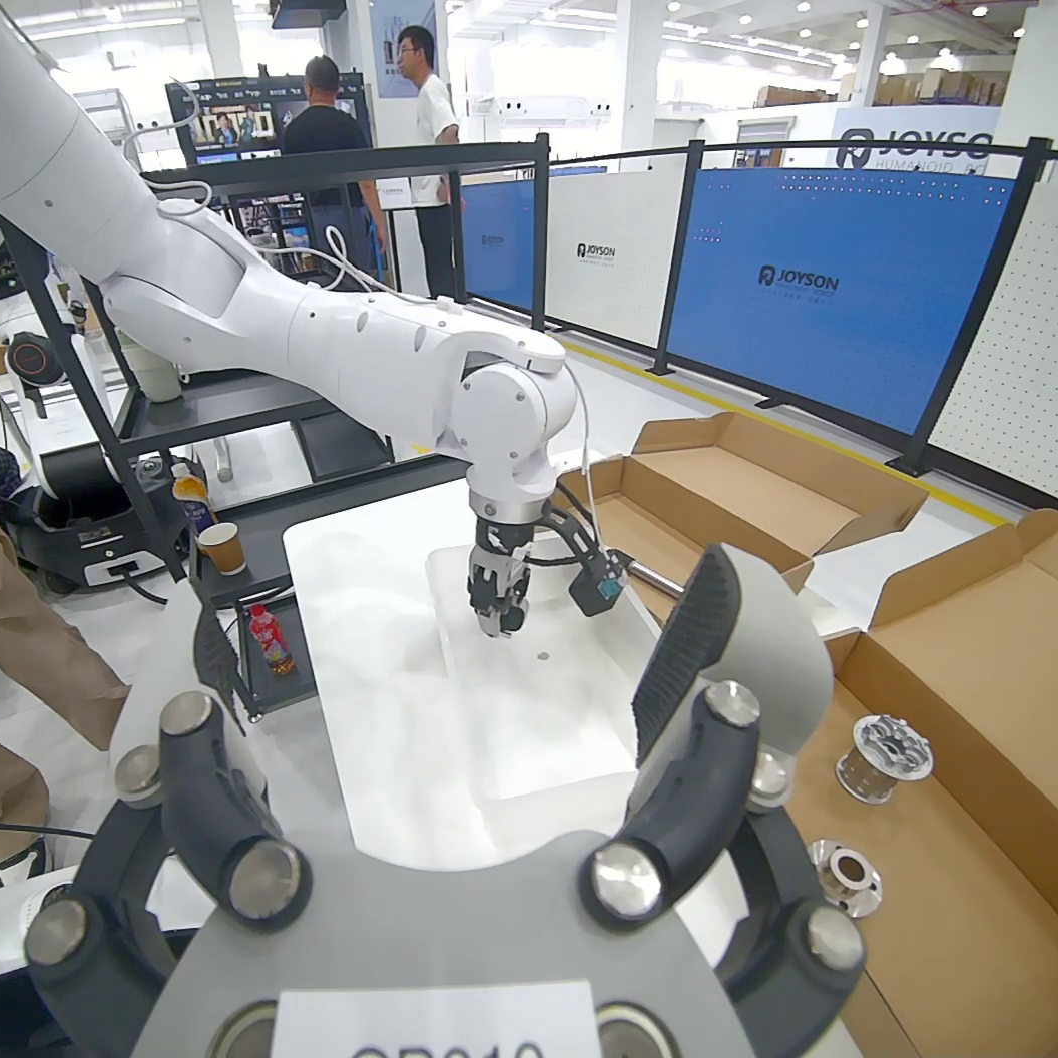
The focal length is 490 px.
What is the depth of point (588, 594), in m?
0.440
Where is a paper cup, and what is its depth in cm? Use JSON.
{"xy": [221, 541], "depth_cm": 107.7}
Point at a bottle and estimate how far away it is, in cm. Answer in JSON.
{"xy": [266, 629], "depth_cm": 117.2}
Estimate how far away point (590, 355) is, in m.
3.374
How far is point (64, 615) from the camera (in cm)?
159.6
